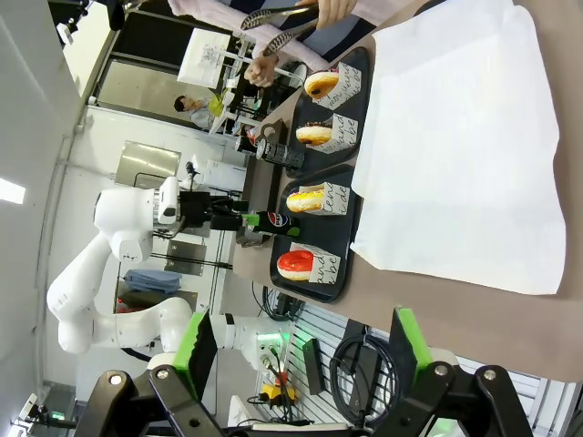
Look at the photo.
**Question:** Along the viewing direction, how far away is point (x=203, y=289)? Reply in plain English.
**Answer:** 14 ft, roughly.

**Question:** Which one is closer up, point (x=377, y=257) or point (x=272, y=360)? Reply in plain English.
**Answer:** Point (x=377, y=257) is closest.

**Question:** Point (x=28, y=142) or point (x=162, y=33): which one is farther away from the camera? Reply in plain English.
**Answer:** Point (x=162, y=33).

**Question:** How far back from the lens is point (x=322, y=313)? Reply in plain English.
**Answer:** 3 ft from the camera.

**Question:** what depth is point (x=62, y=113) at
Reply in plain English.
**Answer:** The camera is 10 ft from point (x=62, y=113).

